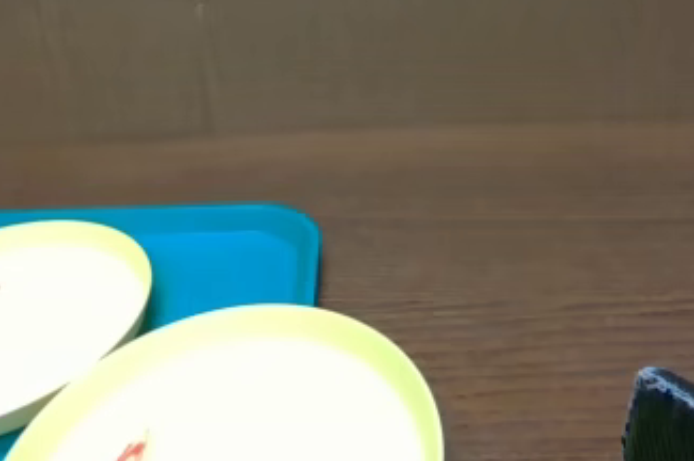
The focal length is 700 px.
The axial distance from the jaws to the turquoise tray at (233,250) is 319mm.
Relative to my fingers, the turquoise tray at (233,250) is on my left.
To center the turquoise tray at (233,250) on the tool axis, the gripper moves 40mm to the left and 180mm down.
